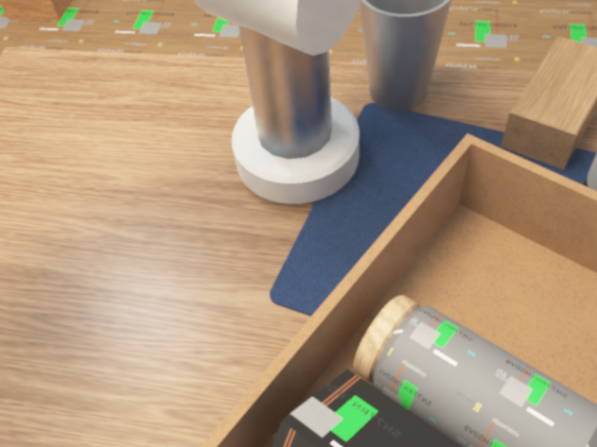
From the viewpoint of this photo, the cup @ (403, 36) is 545 millimeters away.
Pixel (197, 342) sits 495 millimeters from the camera.
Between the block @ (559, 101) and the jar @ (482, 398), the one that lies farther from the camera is the block.
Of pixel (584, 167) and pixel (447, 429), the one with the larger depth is pixel (584, 167).
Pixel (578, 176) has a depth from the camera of 563 millimeters.
